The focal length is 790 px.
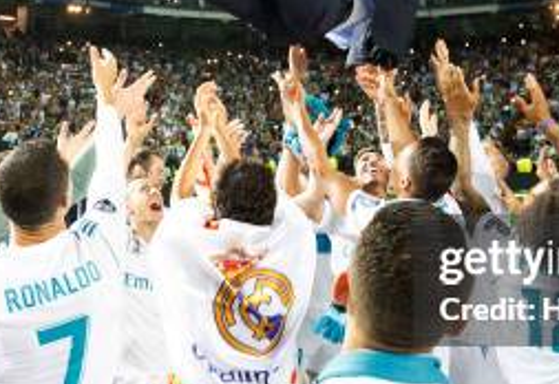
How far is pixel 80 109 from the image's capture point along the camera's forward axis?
29898 mm

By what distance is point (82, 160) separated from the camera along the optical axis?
12.8 ft

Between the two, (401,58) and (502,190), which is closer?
(401,58)

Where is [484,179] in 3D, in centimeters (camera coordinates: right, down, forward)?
(119, -8, 454)

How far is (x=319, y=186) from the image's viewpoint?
4448 millimetres

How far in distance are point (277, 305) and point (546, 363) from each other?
127 cm

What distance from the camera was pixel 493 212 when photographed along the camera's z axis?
436cm

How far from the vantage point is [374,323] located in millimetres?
1541

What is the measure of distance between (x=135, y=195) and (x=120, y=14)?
34.2 m

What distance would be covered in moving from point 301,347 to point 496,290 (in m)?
1.52

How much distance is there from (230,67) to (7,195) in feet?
115

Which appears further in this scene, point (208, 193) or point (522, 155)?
point (522, 155)

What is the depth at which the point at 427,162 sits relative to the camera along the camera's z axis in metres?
3.69

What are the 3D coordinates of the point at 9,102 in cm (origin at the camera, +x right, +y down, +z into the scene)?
(-974, -328, 2850)

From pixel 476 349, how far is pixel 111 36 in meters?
36.5

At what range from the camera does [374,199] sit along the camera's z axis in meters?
4.45

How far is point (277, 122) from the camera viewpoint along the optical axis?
32.7 metres

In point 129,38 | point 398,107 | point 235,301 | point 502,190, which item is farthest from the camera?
point 129,38

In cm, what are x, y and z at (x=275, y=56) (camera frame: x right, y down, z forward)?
(-20, -679, 3875)

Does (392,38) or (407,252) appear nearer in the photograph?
(407,252)

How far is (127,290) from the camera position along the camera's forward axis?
13.3ft

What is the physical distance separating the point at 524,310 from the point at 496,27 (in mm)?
35663

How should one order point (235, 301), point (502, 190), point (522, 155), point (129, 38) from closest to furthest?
1. point (235, 301)
2. point (502, 190)
3. point (522, 155)
4. point (129, 38)
